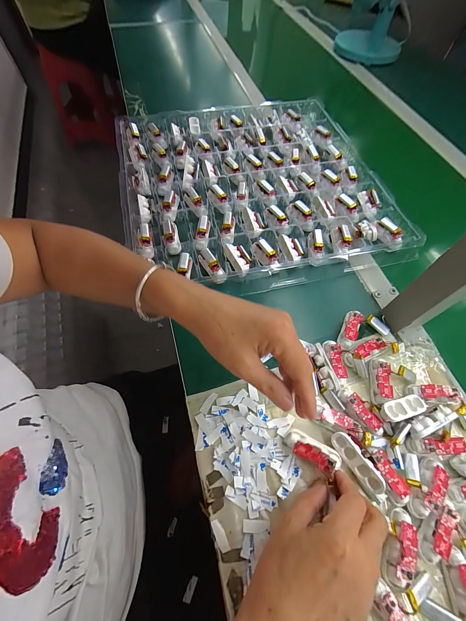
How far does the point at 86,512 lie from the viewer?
290 mm

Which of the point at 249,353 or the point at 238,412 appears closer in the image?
the point at 249,353

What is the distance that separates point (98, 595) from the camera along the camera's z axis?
276 mm

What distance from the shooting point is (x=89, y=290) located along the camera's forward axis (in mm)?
290

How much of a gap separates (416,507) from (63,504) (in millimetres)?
342

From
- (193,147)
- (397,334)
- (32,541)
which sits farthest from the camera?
(193,147)

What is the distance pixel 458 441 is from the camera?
11.26 inches

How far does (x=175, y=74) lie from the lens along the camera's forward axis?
1212 mm

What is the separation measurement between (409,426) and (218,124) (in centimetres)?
64.6

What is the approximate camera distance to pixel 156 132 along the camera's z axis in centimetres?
54.7

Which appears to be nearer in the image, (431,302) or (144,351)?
(431,302)

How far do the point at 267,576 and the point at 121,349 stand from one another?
1003 millimetres

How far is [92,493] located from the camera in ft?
0.99

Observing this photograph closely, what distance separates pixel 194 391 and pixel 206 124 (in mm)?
586

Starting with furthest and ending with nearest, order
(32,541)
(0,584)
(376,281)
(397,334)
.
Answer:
1. (376,281)
2. (397,334)
3. (32,541)
4. (0,584)

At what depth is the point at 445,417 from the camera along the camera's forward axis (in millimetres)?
295

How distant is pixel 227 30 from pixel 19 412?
1911 mm

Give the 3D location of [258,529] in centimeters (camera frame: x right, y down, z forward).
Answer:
(2.5, 21.8, 25.9)

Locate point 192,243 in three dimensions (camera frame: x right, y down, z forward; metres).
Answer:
(-0.063, -0.102, 0.399)

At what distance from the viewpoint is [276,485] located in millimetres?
278

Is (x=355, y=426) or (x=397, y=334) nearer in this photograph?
(x=355, y=426)

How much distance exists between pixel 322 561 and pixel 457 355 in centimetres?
60.7

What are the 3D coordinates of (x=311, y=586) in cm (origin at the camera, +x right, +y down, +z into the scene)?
(5.8, 20.2, 19.0)
